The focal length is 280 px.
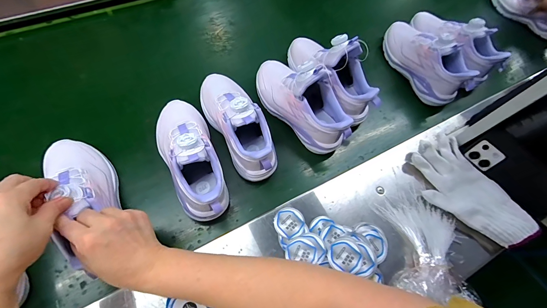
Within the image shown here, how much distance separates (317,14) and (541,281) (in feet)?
4.213

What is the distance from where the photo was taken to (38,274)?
0.402 meters

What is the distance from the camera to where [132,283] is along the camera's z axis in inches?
12.03

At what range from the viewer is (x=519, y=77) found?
684mm

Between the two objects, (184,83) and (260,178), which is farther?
(184,83)

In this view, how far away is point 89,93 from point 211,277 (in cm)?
43.2

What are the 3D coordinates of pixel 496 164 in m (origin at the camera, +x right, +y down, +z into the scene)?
(0.405, 0.018, 0.499)

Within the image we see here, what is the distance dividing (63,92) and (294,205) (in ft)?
1.552

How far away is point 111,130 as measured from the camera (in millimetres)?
494

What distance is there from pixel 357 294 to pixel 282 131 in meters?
0.328

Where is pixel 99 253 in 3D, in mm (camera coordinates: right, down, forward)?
(-187, 107, 295)

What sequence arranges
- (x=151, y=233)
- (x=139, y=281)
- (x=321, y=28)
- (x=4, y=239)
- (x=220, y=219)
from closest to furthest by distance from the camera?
(x=4, y=239) → (x=139, y=281) → (x=151, y=233) → (x=220, y=219) → (x=321, y=28)

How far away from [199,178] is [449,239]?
1.360 feet

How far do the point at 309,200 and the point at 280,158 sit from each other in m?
0.098

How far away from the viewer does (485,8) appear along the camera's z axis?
810mm

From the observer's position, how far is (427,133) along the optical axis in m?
0.543

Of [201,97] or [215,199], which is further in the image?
[201,97]

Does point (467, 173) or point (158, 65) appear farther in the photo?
point (158, 65)

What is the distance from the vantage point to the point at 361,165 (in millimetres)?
502

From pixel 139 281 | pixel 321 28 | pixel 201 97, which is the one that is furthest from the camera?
pixel 321 28

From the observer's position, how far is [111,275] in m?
0.301

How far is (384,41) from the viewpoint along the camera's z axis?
2.136ft

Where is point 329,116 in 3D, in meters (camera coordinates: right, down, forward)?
(0.105, -0.070, 0.519)
